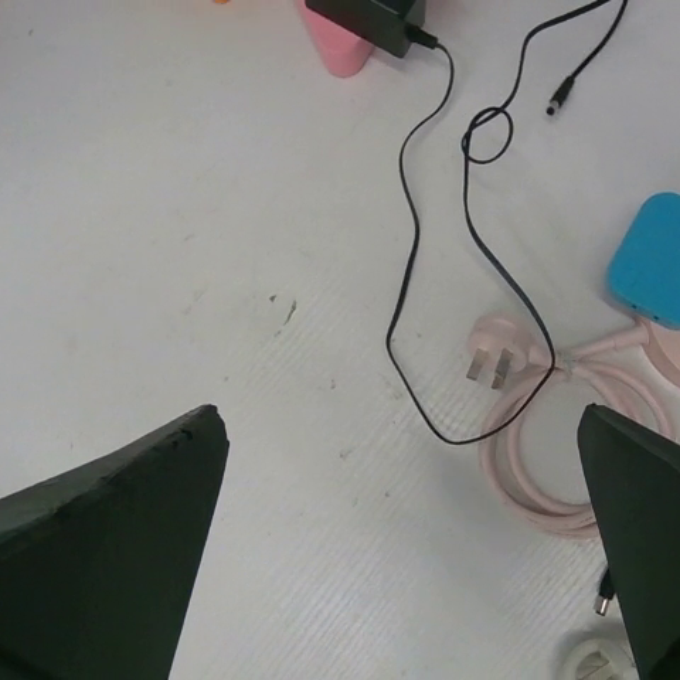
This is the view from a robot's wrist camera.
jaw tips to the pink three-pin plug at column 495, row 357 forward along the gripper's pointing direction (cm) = 13.6
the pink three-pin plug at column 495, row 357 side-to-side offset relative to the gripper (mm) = 50 to the right
